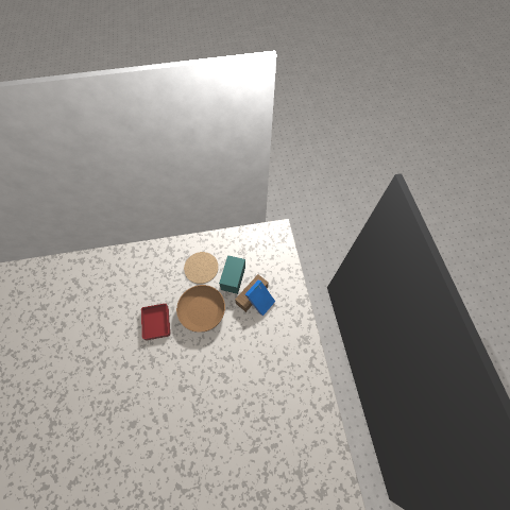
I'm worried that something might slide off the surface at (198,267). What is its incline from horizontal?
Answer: 0 deg
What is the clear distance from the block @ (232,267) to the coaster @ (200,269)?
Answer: 1 in
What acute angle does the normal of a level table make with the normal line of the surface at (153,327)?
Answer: 0 deg
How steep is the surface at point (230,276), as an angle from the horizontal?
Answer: 0 deg
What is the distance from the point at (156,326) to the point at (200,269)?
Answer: 8 in
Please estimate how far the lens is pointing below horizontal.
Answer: 64 deg
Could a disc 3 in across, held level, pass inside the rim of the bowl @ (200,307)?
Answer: yes
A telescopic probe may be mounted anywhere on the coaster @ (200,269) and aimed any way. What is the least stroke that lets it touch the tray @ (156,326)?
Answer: 4 in
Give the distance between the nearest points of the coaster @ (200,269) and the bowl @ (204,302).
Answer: 1 in
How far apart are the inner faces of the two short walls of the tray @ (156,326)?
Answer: 3 in
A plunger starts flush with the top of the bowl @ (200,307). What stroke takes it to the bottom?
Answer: 1 in
